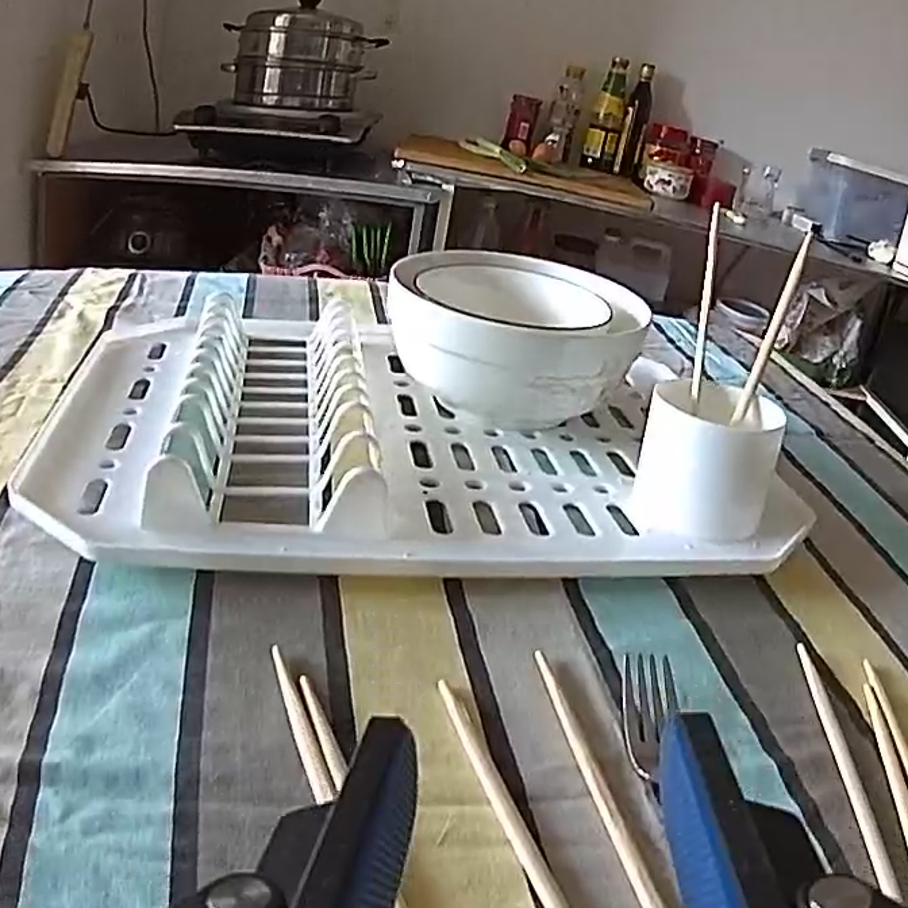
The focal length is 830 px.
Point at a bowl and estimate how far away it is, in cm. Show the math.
Pixel: (489, 335)
Endpoints: (387, 311), (628, 368)
Apparent size = √((628 − 387)² + (368 − 311)²) = 248 px
True size ≈ 13.6 cm
Depth = focal length × true size / apparent size = 830 × 13.6 / 248 = 45.5 cm
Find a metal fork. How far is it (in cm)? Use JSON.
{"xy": [647, 677], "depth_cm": 31.9}
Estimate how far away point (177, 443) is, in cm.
33.9
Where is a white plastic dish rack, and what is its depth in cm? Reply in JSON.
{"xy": [211, 439], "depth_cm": 38.1}
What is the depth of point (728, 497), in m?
0.388
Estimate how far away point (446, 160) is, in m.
1.266
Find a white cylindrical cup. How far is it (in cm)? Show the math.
Pixel: (707, 469)
Endpoints: (641, 448), (772, 474)
Apparent size = √((772 − 641)² + (474 − 448)²) = 134 px
True size ≈ 6.5 cm
Depth = focal length × true size / apparent size = 830 × 6.5 / 134 = 40.3 cm
